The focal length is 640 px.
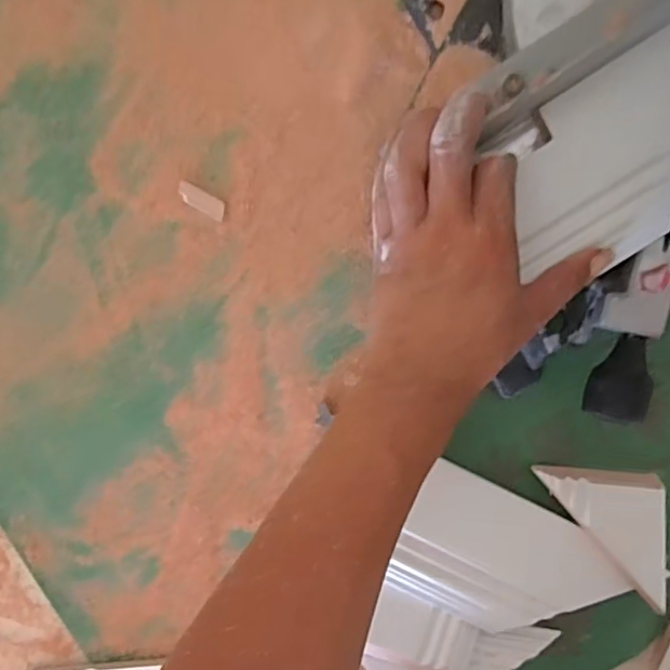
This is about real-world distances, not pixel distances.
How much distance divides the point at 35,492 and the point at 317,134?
33.6 centimetres

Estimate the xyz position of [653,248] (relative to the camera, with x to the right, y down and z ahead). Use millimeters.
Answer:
(191, -48, 388)

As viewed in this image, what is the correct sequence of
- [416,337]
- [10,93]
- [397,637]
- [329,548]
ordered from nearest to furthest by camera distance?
[329,548] < [416,337] < [397,637] < [10,93]

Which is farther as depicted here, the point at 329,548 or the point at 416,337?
the point at 416,337

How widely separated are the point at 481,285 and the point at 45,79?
353 mm

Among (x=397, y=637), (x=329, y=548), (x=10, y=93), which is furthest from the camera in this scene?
(x=10, y=93)

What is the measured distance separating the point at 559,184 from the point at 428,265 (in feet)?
0.33

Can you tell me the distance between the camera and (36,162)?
1.616 ft

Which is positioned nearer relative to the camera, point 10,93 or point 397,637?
point 397,637

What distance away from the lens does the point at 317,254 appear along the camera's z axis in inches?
18.80

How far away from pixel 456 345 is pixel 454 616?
22.9 centimetres

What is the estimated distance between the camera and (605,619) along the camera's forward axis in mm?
454

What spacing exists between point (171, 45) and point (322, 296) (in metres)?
0.20

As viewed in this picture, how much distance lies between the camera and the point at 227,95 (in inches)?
19.23

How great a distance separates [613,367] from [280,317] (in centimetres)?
23.0

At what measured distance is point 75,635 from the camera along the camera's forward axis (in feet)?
1.57

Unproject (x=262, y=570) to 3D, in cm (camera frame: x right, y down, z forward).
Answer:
(-3.2, 10.6, 27.5)

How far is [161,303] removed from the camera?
490 mm

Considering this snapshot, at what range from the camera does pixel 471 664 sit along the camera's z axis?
44.5 cm

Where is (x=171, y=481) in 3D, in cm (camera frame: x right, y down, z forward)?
(-12.2, 11.5, 48.3)

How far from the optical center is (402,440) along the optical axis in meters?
0.32

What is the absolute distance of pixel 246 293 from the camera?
0.48m
